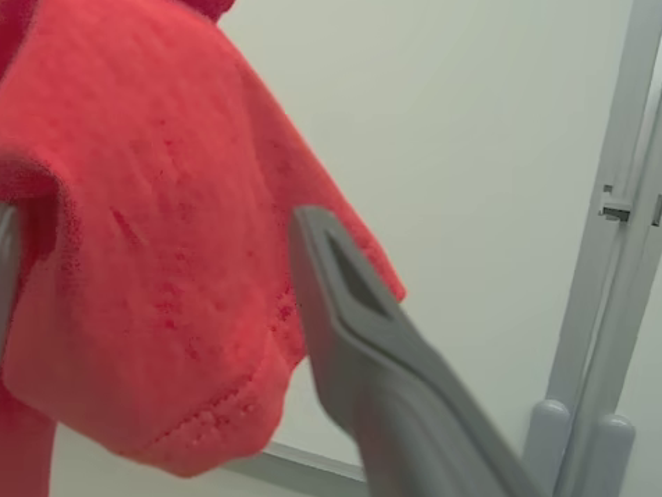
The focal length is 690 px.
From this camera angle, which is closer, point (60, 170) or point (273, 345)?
point (60, 170)

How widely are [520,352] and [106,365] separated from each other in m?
0.831

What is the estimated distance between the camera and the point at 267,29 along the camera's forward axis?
0.828 metres

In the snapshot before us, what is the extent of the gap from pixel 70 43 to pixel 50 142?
0.018 m

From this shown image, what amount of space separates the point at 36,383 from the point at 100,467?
3.013 ft

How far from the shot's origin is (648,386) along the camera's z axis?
2.936 feet

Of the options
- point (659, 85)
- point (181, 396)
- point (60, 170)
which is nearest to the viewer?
point (60, 170)

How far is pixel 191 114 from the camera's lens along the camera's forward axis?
0.124 meters

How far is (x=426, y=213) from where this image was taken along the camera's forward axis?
87.5 centimetres

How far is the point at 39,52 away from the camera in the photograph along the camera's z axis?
105mm

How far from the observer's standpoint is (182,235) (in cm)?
12.5

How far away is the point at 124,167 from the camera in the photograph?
0.374 ft

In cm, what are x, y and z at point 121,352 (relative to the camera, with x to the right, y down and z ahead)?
(-3.8, 2.0, 12.3)

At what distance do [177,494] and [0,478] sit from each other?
33.82 inches

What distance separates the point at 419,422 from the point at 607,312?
2.794 ft

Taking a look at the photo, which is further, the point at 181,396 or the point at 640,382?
the point at 640,382

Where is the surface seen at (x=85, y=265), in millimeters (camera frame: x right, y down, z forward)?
(-41, 3, 111)

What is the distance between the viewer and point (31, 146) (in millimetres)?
104

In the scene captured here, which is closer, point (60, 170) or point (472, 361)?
point (60, 170)

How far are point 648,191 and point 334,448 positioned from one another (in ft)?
1.582

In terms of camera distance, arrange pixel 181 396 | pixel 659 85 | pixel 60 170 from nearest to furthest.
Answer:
1. pixel 60 170
2. pixel 181 396
3. pixel 659 85

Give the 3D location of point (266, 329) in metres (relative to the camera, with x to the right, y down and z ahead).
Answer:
(-0.014, 0.017, 0.148)

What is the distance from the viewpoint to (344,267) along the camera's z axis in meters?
0.102
